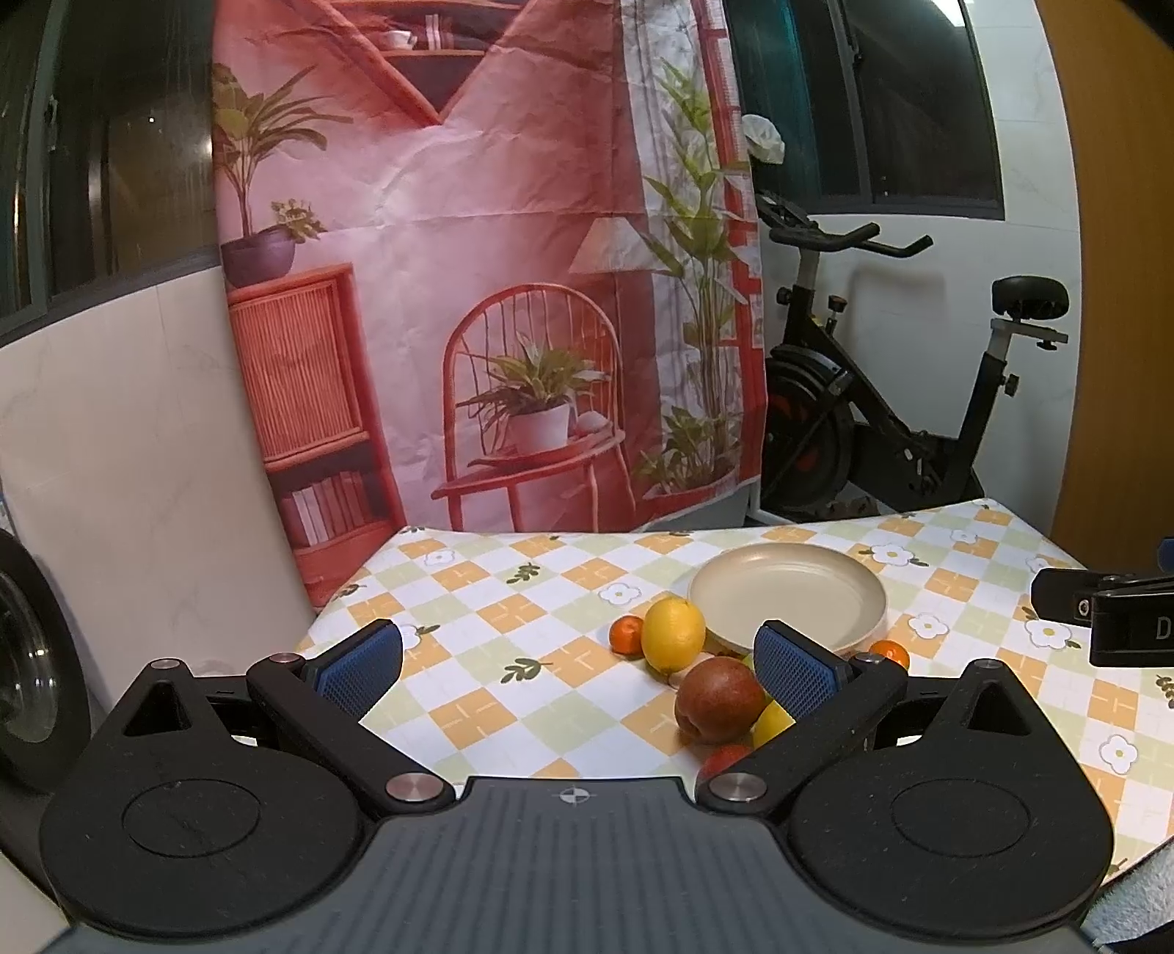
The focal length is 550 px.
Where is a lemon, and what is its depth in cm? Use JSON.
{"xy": [674, 624], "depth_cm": 43.6}
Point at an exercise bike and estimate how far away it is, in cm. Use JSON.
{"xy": [817, 448], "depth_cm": 146.2}
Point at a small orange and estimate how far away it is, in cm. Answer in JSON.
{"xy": [625, 630], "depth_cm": 47.4}
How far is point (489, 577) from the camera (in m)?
0.629
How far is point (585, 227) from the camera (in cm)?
101.9
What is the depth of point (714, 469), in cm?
142.7
